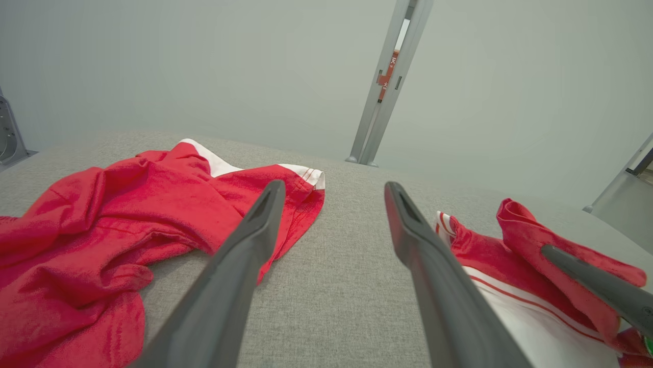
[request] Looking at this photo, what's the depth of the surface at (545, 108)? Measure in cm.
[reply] 73.5cm
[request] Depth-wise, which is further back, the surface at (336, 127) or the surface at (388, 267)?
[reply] The surface at (336, 127)
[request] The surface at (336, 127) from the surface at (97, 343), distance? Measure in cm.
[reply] 67.4cm
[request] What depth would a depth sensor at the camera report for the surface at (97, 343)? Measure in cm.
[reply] 13.6cm
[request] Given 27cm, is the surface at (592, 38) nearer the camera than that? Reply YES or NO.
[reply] NO
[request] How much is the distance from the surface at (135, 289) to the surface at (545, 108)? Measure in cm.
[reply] 102.3cm
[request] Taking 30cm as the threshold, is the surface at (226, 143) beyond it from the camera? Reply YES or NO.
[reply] YES
